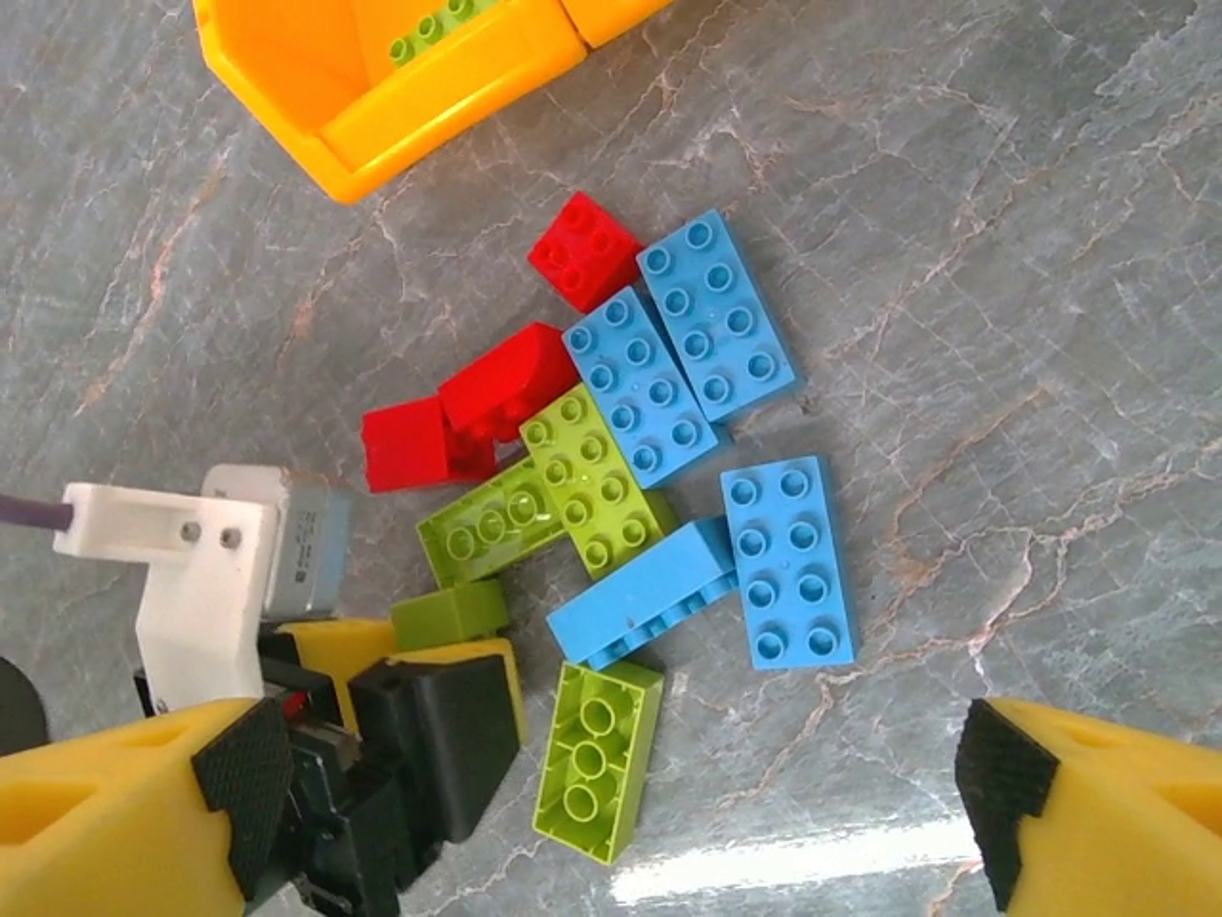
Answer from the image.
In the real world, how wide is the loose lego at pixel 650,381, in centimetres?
3.1 centimetres
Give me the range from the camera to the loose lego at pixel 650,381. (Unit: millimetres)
253 millimetres
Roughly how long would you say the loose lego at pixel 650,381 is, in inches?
2.4 inches
